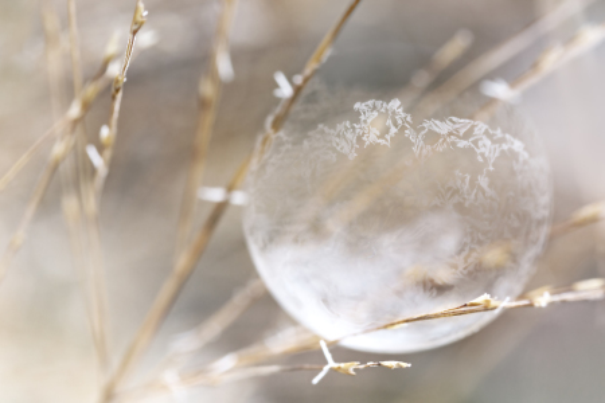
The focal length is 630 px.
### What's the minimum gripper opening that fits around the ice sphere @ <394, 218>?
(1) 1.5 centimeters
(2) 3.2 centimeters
2

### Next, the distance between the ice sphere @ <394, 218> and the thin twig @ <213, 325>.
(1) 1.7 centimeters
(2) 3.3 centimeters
2

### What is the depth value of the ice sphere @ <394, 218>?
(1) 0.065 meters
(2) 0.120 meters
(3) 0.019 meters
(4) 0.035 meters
1

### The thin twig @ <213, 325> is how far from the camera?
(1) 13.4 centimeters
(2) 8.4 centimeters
2

